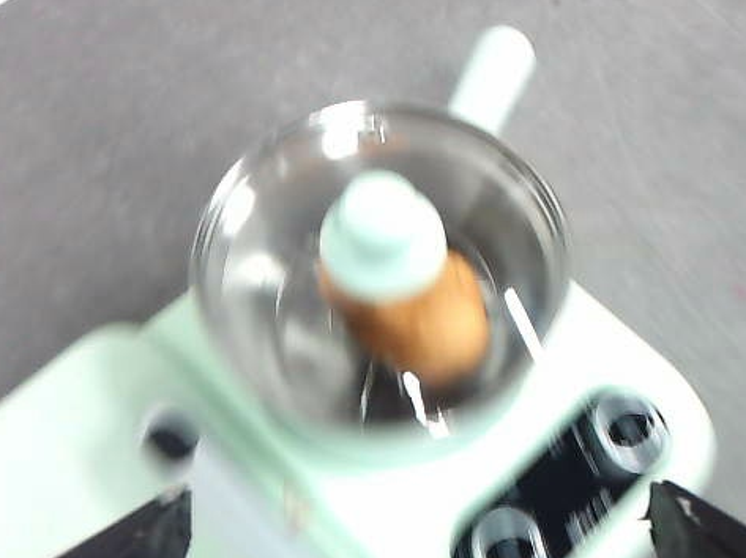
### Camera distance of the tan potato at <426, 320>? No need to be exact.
300 millimetres

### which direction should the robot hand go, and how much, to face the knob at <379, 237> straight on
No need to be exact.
left 17 millimetres, then up 12 millimetres

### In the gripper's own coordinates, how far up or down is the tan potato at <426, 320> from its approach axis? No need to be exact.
down 28 millimetres

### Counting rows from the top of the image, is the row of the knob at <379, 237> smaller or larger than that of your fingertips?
smaller

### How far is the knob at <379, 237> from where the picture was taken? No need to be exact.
265 millimetres

